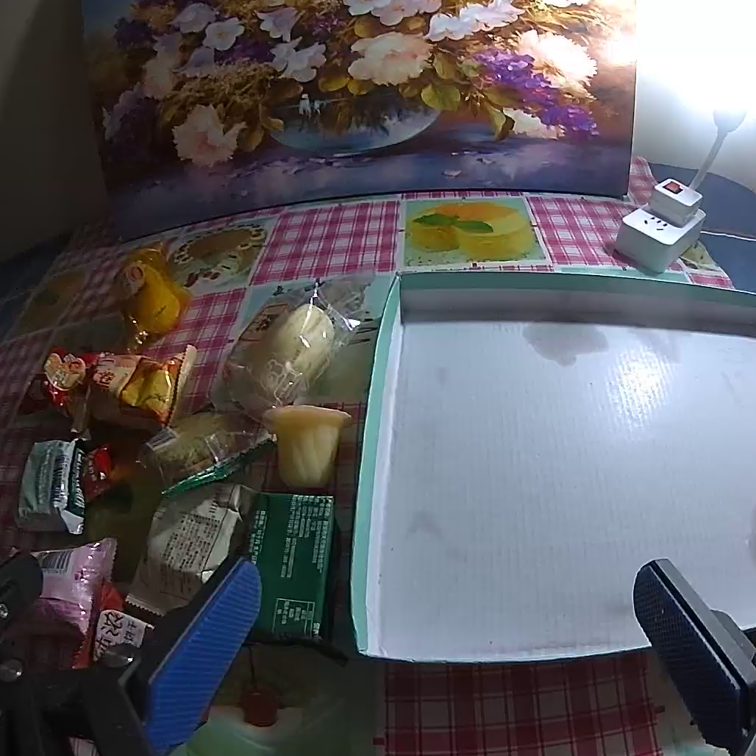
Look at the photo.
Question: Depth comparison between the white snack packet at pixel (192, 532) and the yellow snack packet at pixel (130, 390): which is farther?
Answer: the yellow snack packet

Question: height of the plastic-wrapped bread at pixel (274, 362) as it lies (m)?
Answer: approx. 0.054 m

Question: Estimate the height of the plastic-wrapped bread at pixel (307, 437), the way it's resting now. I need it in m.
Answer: approx. 0.037 m

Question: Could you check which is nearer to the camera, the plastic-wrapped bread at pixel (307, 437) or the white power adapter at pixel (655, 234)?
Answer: the plastic-wrapped bread

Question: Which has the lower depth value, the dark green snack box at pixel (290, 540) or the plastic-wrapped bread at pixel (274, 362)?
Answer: the dark green snack box

